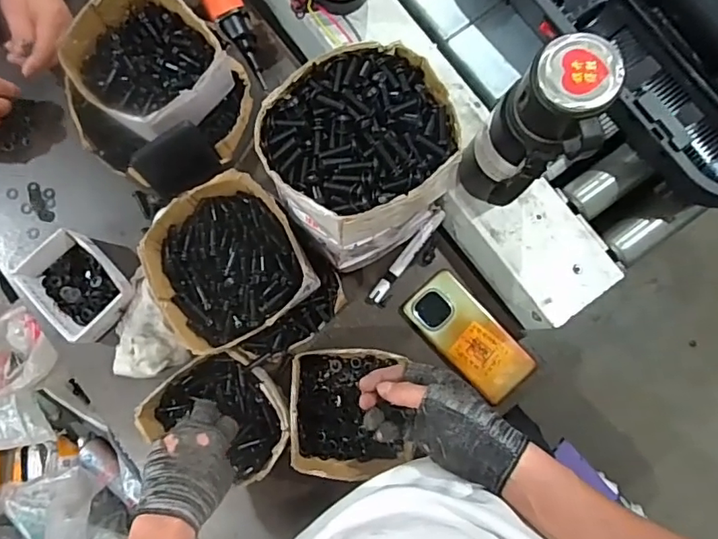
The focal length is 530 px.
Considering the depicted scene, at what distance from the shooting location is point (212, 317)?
549mm

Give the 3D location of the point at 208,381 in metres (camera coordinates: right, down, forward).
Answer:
(-0.179, 0.133, 0.616)

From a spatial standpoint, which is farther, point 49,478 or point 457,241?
point 49,478

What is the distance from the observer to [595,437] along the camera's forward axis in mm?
1375

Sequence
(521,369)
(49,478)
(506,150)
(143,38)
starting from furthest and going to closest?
(49,478) → (521,369) → (143,38) → (506,150)

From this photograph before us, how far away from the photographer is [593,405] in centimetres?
138.2

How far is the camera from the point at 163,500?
485mm

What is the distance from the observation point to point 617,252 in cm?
64.2

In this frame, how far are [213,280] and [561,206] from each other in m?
0.408

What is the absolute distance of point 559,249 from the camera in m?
0.637

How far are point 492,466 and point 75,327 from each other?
498 mm

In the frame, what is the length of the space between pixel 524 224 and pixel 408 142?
0.808ft

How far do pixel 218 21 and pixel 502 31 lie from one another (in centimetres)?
35.5

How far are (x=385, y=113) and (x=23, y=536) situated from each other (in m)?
1.290

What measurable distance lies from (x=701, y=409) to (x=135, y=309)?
4.375ft

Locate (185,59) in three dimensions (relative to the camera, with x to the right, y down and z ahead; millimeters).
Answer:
(-199, -240, 600)

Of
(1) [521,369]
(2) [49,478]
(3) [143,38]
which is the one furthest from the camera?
(2) [49,478]

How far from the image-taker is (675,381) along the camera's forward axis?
1.360m

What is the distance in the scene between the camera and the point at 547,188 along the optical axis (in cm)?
64.6

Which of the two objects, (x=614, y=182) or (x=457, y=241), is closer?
(x=614, y=182)

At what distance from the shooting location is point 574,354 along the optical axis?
1383mm

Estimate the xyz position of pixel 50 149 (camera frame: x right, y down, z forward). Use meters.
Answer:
(-0.423, -0.164, 0.702)

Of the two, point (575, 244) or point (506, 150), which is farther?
point (575, 244)
